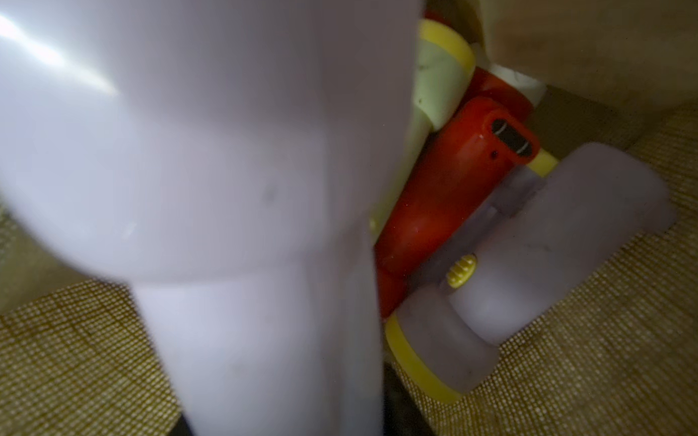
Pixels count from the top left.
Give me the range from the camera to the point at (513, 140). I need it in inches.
~6.5in
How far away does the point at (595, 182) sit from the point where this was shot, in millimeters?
~141mm
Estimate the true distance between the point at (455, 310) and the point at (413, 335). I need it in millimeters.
~21mm
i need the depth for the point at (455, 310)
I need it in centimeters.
~15.8cm
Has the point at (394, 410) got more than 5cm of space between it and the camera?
yes
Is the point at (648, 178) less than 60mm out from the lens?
no
